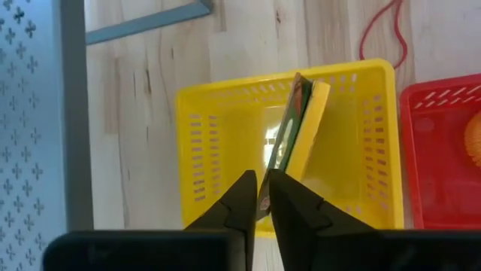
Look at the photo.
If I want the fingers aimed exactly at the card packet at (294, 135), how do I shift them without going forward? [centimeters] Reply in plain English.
Lining up the fingers on the card packet at (294, 135) means moving them 1.5 centimeters right and 1.7 centimeters up.
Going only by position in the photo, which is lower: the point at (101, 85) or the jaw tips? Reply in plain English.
The jaw tips are lower in the photo.
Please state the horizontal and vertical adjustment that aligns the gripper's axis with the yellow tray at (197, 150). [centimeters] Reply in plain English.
Aligning the claw with the yellow tray at (197, 150) in the gripper frame takes 4.8 centimeters left and 2.5 centimeters down.
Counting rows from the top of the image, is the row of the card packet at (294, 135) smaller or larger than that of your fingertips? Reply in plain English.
The row number is smaller for the card packet at (294, 135).
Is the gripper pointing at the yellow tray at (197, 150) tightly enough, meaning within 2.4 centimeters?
nope
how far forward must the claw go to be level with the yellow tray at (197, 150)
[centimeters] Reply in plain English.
The axial distance from the jaws to the yellow tray at (197, 150) is 9.2 centimeters.
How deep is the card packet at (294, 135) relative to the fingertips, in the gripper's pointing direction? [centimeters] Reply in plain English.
The approach-axis offset between the TCP and the card packet at (294, 135) is 1.2 centimeters.
